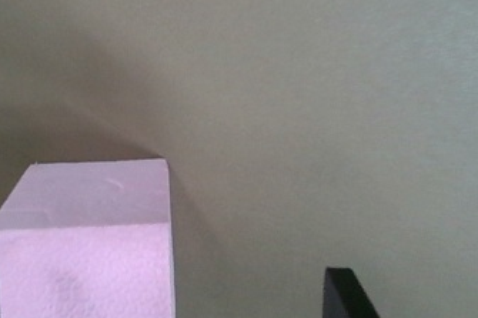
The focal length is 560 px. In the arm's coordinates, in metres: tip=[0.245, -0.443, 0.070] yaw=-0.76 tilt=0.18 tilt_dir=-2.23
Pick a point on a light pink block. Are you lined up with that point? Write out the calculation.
Light pink block: pixel (86, 287)
Going straight down, the gripper lands at: (164, 268)
Offset right in the picture ≈ -0.025 m
Offset up in the picture ≈ -0.004 m
Picture right, in the arm's axes = (cos(yaw), sin(yaw)) = (cos(-0.76), sin(-0.76)) = (0.725, -0.689)
Picture up, in the arm's axes = (-sin(yaw), cos(yaw)) = (0.689, 0.725)
Move = offset right · picture right + offset up · picture up = -0.025 · (0.725, -0.689) + (-0.004) · (0.689, 0.725) = (-0.021, 0.014) m
Target = tip + move = (0.245, -0.443) + (-0.021, 0.014) = (0.224, -0.429) m
Distance to move = √((-0.021)² + 0.014²) = 0.025 m
Lined up (within 0.02 m)? 0.025 ≥ 0.02, so no
